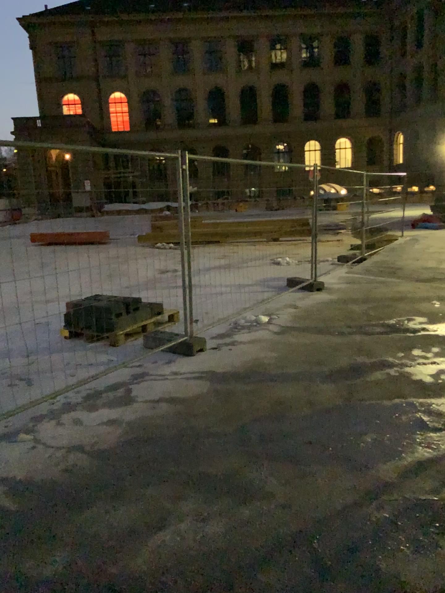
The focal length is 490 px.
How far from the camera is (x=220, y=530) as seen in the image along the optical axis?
91.2 inches

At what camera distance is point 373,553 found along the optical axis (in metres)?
2.14

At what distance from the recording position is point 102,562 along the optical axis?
213cm

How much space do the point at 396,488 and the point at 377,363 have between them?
6.38 feet

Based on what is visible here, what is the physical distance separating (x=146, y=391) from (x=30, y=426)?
0.93 metres

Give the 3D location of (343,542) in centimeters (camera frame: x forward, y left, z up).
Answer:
(221, -55, -114)

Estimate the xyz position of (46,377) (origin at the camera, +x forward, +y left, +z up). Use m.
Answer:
(4.23, 1.51, -0.76)

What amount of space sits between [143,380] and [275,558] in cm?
230

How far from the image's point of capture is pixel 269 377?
4.21 meters

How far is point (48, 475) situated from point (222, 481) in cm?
100

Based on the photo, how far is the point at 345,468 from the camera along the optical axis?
9.20 feet

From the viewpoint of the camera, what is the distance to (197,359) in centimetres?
467

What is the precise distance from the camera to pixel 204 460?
115 inches

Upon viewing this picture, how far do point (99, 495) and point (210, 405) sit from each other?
1256 mm

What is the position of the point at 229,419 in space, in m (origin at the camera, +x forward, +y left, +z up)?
(3.47, -0.06, -0.92)

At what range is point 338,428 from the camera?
3270 mm

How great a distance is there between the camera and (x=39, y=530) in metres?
2.35

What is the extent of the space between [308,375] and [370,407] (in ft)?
2.48
